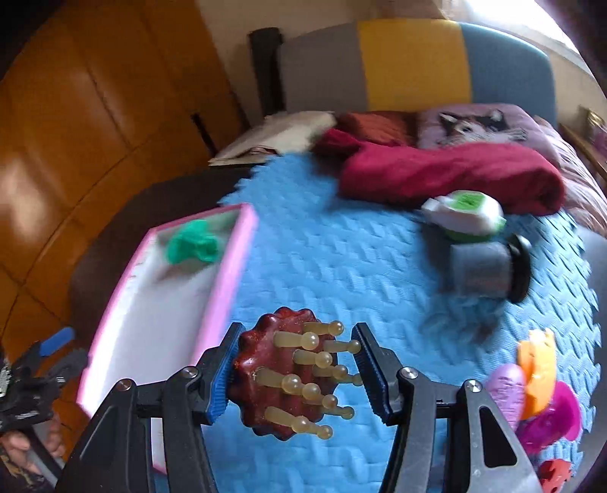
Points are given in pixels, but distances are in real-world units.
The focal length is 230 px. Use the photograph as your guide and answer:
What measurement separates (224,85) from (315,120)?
0.915m

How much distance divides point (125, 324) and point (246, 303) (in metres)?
0.192

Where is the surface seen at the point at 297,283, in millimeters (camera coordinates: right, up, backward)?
(0, -18, -218)

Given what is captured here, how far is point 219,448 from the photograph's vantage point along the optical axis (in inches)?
5.24

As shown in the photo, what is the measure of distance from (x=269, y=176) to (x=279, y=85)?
80.0cm

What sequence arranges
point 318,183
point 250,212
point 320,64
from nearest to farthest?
point 250,212 → point 318,183 → point 320,64

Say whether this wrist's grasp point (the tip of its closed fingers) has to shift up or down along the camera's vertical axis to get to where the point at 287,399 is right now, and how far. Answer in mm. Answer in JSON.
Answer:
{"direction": "down", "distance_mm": 22}

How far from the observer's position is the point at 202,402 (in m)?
0.064

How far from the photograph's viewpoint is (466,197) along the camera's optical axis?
17.0cm

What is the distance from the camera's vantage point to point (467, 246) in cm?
14.3

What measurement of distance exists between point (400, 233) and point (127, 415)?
0.250 metres

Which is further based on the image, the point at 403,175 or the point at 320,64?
the point at 320,64

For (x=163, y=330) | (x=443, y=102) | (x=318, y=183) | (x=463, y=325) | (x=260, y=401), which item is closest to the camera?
(x=260, y=401)

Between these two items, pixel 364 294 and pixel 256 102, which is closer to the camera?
pixel 364 294

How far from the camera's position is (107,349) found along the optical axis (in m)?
0.217

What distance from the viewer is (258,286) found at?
0.228m

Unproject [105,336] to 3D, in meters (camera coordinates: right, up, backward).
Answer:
(-0.255, -0.095, -0.219)

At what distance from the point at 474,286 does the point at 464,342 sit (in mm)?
43

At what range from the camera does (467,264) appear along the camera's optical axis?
0.137m

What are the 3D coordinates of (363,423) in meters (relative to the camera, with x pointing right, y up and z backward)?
(0.044, -0.108, -0.127)

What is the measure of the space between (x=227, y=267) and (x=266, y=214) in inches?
4.45

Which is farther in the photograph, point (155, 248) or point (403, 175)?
point (155, 248)

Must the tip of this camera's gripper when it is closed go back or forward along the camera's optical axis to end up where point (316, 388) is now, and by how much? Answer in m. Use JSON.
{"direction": "back", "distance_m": 0.041}

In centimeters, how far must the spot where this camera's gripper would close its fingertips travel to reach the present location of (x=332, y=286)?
8.3

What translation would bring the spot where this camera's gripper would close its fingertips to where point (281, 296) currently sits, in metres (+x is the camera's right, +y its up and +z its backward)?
(-0.017, 0.007, -0.084)

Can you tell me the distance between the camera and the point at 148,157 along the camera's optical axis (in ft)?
2.732

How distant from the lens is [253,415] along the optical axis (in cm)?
8.1
